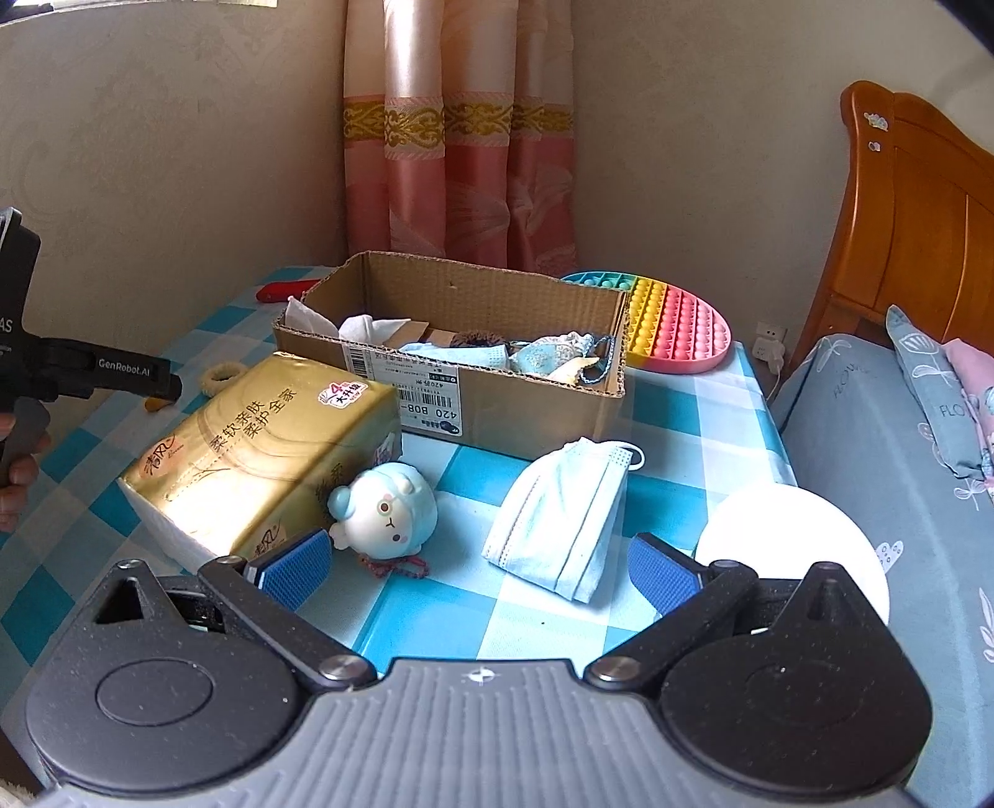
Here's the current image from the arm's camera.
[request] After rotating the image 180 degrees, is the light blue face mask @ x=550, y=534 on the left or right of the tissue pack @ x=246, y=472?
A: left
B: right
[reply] A
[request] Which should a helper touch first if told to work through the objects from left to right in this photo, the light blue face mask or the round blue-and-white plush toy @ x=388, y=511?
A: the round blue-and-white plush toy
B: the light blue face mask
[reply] A
